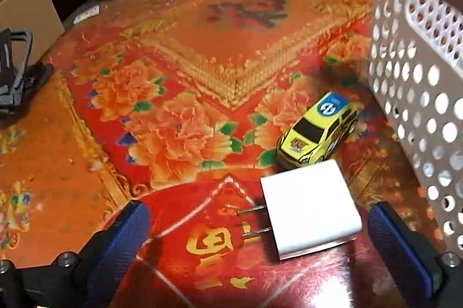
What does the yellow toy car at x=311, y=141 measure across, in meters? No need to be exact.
0.03 m.
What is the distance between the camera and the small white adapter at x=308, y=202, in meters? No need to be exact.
0.13 m.
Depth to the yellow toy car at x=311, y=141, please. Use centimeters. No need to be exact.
17 cm.
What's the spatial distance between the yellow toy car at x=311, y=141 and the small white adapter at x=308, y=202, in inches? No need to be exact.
2 in.
